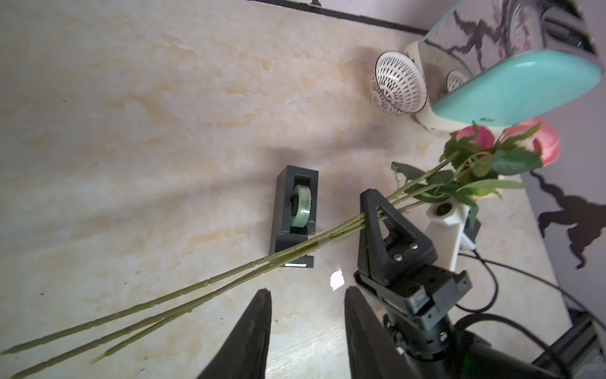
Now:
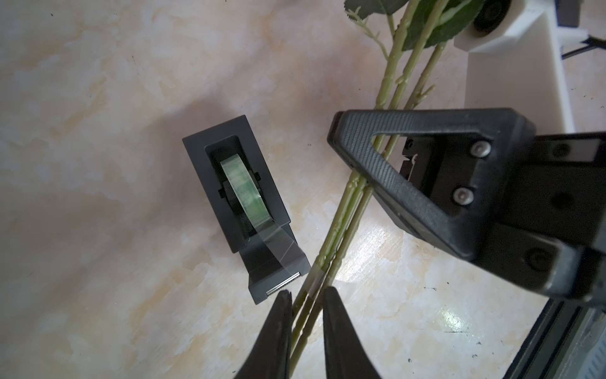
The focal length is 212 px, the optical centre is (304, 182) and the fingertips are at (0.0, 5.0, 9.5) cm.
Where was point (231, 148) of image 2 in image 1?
[306, 182]
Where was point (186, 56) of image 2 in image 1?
[295, 127]
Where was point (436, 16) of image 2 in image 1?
[422, 191]
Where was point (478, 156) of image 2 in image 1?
[411, 247]
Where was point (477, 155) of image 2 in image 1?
[411, 247]
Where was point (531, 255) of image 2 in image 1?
[411, 289]
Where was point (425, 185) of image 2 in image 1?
[387, 247]
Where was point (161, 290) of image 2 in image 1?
[215, 234]
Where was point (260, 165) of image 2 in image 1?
[314, 198]
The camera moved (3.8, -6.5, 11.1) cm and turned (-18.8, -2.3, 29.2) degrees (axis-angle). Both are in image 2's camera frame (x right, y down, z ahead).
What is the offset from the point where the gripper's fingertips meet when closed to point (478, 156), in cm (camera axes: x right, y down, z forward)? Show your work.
Match in image 1: (411, 247)
Lens distortion: small, but non-square pixels can throw off triangulation
Depth ≈ 9.3 cm
Right of the camera = (x − centre x) × depth / focal length = (478 − 304) × 9.3 / 212 = 7.6 cm
Down from the camera = (y − centre y) × depth / focal length = (156 − 182) × 9.3 / 212 = -1.1 cm
Offset = (right, down, depth) − fingertips = (7.6, -1.1, 9.3) − (0.0, 5.0, 9.5) = (7.6, -6.1, -0.2) cm
Is that point where the fingertips would close? no
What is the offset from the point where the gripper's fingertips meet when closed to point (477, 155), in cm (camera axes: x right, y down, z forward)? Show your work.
Match in image 1: (411, 247)
Lens distortion: small
With the camera's turn undone = (411, 247) rotated by (18.8, 2.3, -29.2) degrees = (422, 116)
Shift in x = 422 − 477 = -55 px
Pixels from centre = 422 − 304 = 118 px
Depth = (focal length × move right − pixels from centre × move ahead) / shift = (212 × 3.8 − 118 × 11.1) / (-55) = (805.6 − 1309.8) / (-55) = -504.2 / (-55) = 9.2 cm
Right of the camera = (x − centre x) × depth / focal length = (477 − 304) × 9.2 / 212 = 7.5 cm
Down from the camera = (y − centre y) × depth / focal length = (155 − 182) × 9.2 / 212 = -1.2 cm
Offset = (right, down, depth) − fingertips = (7.5, -1.2, 9.2) − (0.0, 5.0, 9.5) = (7.5, -6.2, -0.3) cm
Is that point where the fingertips would close? no
